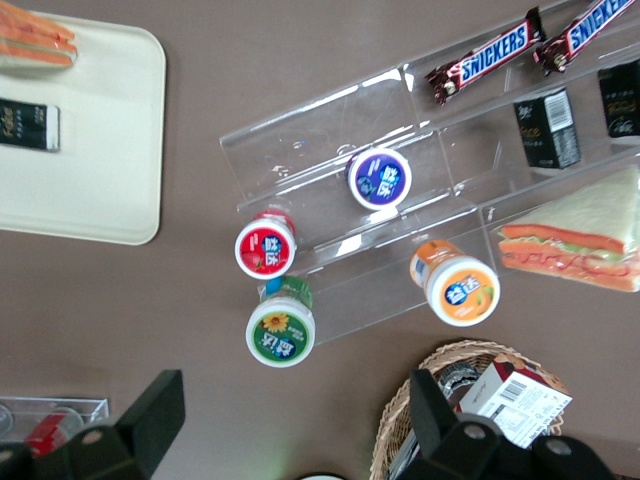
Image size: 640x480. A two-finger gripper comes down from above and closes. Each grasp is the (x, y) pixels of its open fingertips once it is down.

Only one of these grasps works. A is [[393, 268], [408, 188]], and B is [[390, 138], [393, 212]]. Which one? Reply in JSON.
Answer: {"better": "B", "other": "finger_hits_object"}

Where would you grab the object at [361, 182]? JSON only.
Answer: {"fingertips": [[359, 213], [391, 139]]}

